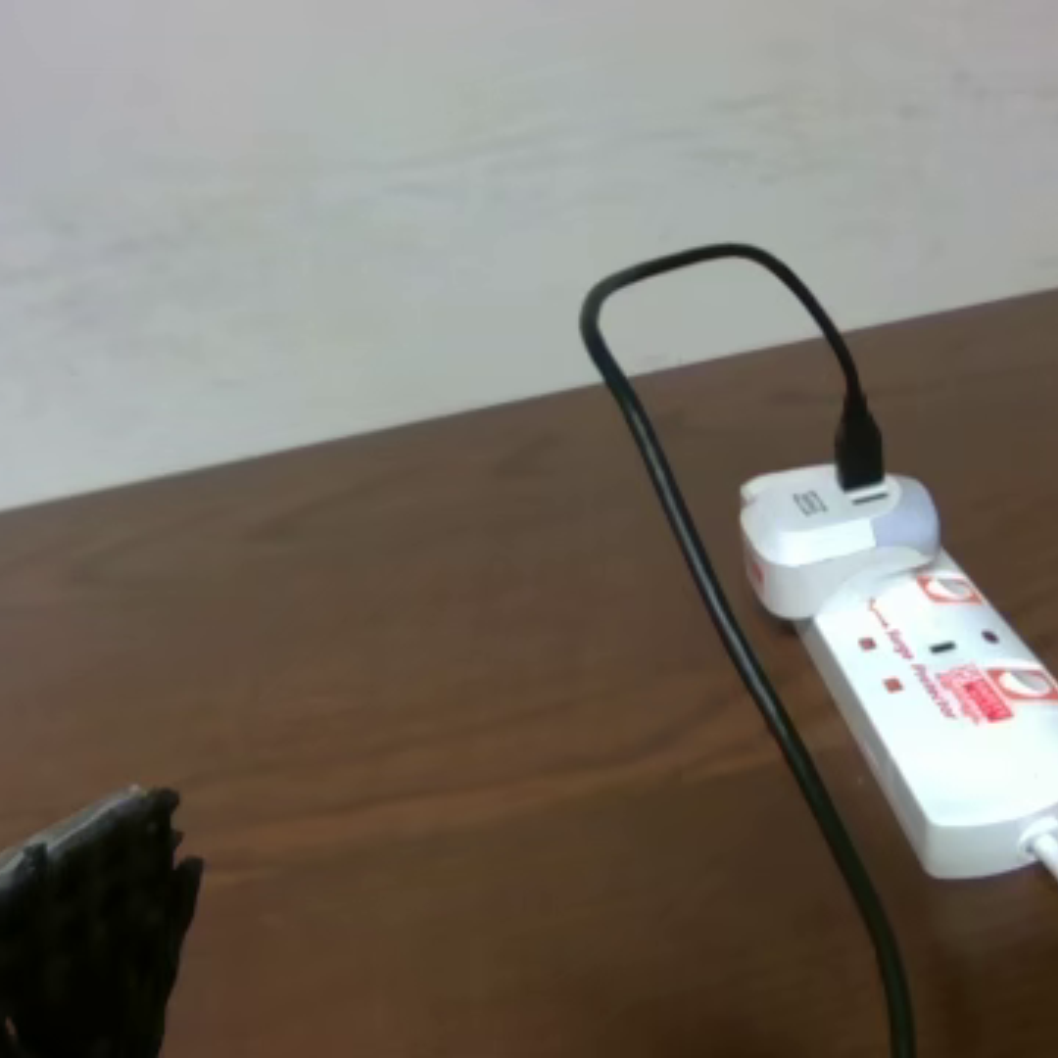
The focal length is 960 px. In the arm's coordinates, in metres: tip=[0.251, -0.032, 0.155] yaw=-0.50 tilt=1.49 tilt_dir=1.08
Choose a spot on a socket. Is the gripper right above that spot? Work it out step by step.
Socket: pixel (953, 706)
Spot straight below the gripper: below the image
Error right in the image ≈ 0.079 m
Error up in the image ≈ 0.164 m
Image right, in the arm's axes = (cos(yaw), sin(yaw)) = (cos(-0.50), sin(-0.50)) = (0.878, -0.479)
Image up, in the arm's axes = (-sin(yaw), cos(yaw)) = (0.479, 0.878)
Move = error right × image right + error up × image up = 0.079 × (0.878, -0.479) + 0.164 × (0.479, 0.878) = (0.148, 0.106) m
Target = tip + move = (0.251, -0.032) + (0.148, 0.106) = (0.399, 0.074) m
Distance to move = √(0.148² + 0.106²) = 0.182 m
Lined up (within 0.02 m)? 0.182 ≥ 0.02, so no
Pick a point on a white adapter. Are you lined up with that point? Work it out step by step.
White adapter: pixel (830, 530)
Spot straight below the gripper: below the image
Error right in the image ≈ 0.054 m
Error up in the image ≈ 0.227 m
Image right, in the arm's axes = (cos(yaw), sin(yaw)) = (cos(-0.50), sin(-0.50)) = (0.878, -0.479)
Image up, in the arm's axes = (-sin(yaw), cos(yaw)) = (0.479, 0.878)
Move = error right × image right + error up × image up = 0.054 × (0.878, -0.479) + 0.227 × (0.479, 0.878) = (0.156, 0.173) m
Target = tip + move = (0.251, -0.032) + (0.156, 0.173) = (0.407, 0.141) m
Distance to move = √(0.156² + 0.173²) = 0.233 m
Lined up (within 0.02 m)? 0.233 ≥ 0.02, so no
